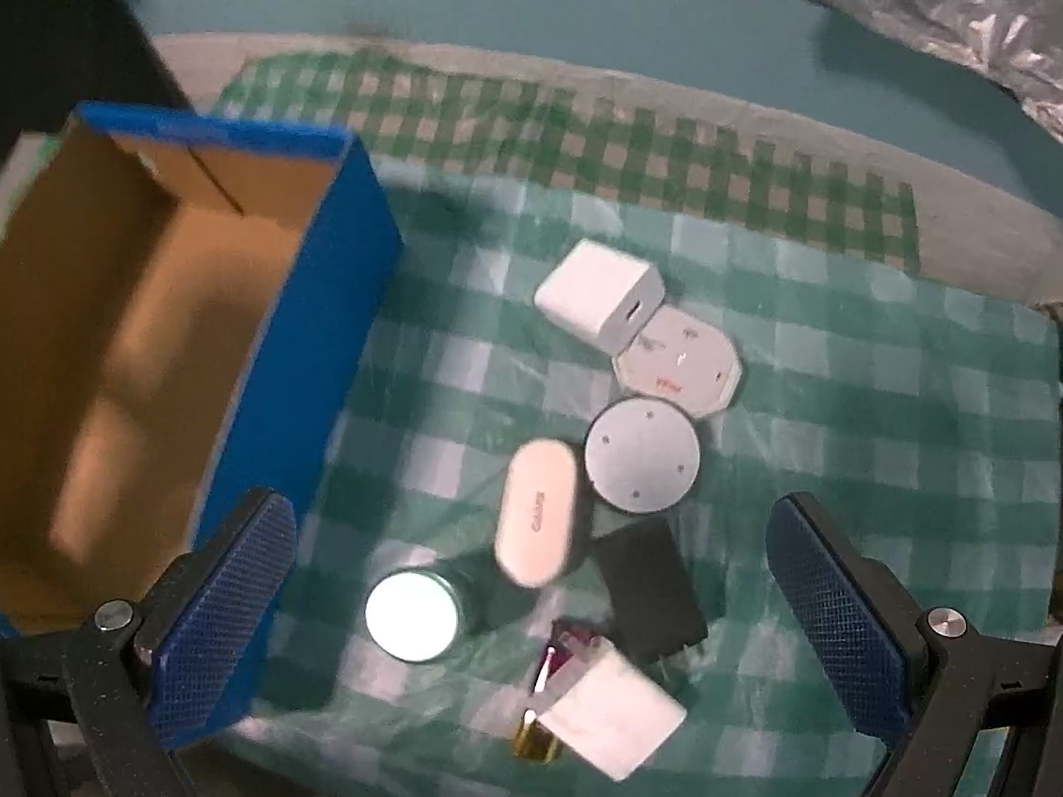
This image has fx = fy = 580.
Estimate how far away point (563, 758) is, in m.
0.243
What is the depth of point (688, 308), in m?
0.332
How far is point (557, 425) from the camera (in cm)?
31.1
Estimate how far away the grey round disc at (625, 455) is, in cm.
28.8
